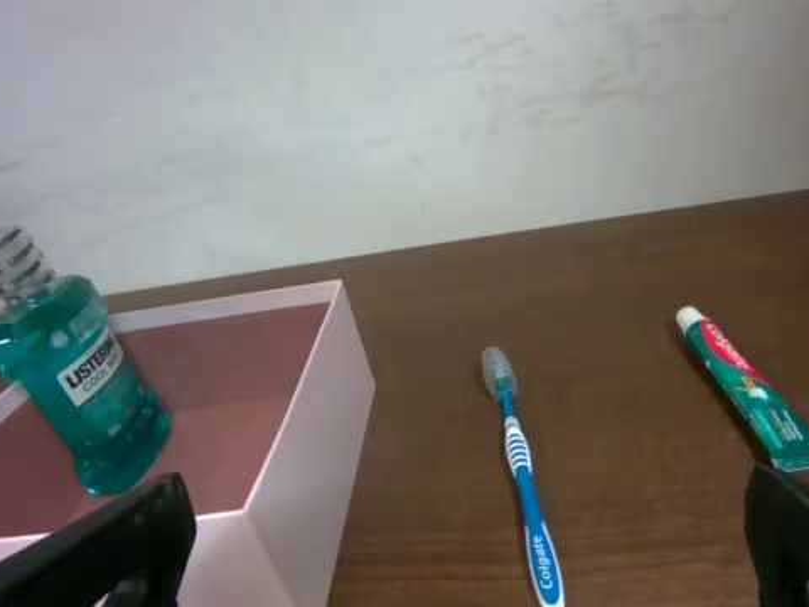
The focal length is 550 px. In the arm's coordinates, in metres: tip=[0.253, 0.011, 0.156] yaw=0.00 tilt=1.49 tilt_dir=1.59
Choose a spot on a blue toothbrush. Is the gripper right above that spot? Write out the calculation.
Blue toothbrush: pixel (501, 381)
Where the gripper would land: below the image
Gap right in the image ≈ 0.003 m
Gap up in the image ≈ 0.227 m
Image right, in the arm's axes = (cos(yaw), sin(yaw)) = (cos(0.00), sin(0.00)) = (1.000, 0.000)
Image up, in the arm's axes = (-sin(yaw), cos(yaw)) = (0.000, 1.000)
Move = gap right × image right + gap up × image up = 0.003 × (1.000, 0.000) + 0.227 × (0.000, 1.000) = (0.003, 0.227) m
New position = tip + move = (0.253, 0.011) + (0.003, 0.227) = (0.256, 0.238) m
Distance to move = √(0.003² + 0.227²) = 0.227 m
Lined up (within 0.02 m)? 0.227 ≥ 0.02, so no
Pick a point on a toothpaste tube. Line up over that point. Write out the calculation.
Toothpaste tube: pixel (798, 449)
Where the gripper would land: below the image
Gap right in the image ≈ 0.153 m
Gap up in the image ≈ 0.145 m
Image right, in the arm's axes = (cos(yaw), sin(yaw)) = (cos(0.00), sin(0.00)) = (1.000, 0.000)
Image up, in the arm's axes = (-sin(yaw), cos(yaw)) = (0.000, 1.000)
Move = gap right × image right + gap up × image up = 0.153 × (1.000, 0.000) + 0.145 × (0.000, 1.000) = (0.153, 0.145) m
New position = tip + move = (0.253, 0.011) + (0.153, 0.145) = (0.406, 0.156) m
Distance to move = √(0.153² + 0.145²) = 0.211 m
Lined up already (within 0.02 m)? 0.211 ≥ 0.02, so no
